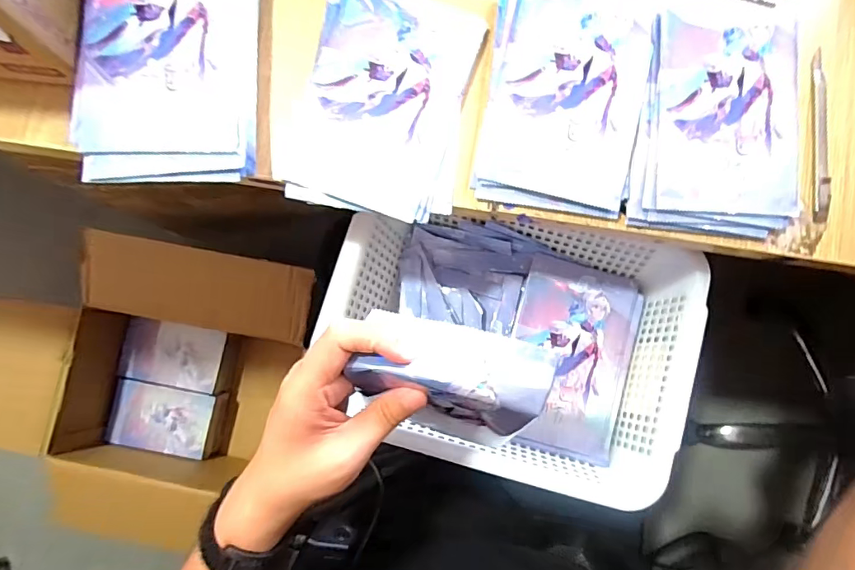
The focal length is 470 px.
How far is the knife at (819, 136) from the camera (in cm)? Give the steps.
Edges: (819, 48), (818, 224)
Physical span parallel to the image plane ≈ 15.0 cm
Span in the image = √((819 − 818)² + (224 − 48)²) = 176 px
Depth = focal length × physical span ÷ span in the image = 470 × 15.0 ÷ 176 = 40.1 cm
